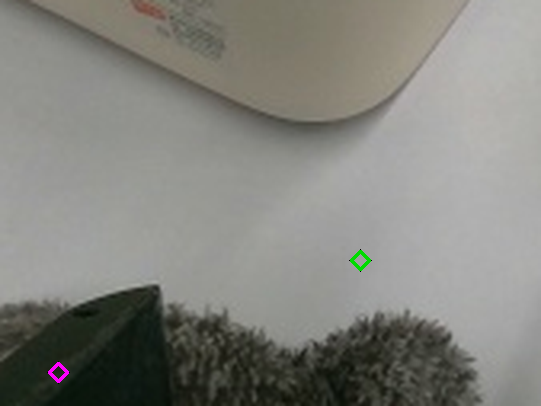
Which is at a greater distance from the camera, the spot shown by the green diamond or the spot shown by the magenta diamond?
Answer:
the spot shown by the green diamond
